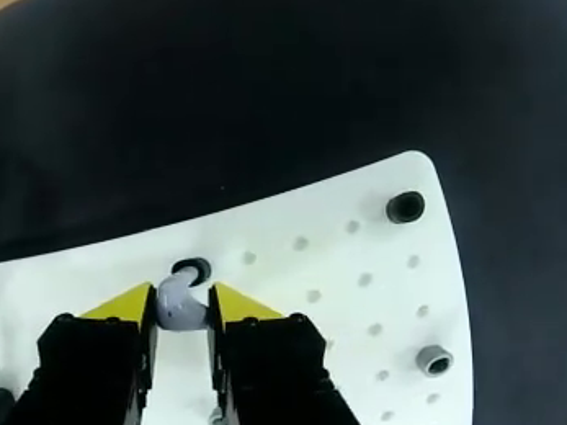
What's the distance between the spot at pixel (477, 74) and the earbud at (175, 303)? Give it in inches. 6.3 in
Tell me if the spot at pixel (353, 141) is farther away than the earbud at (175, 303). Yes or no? yes
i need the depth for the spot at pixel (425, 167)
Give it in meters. 0.129 m
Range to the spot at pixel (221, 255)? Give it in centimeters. 12.9 cm
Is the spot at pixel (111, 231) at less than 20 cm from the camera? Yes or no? yes
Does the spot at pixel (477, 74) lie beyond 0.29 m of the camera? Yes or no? no
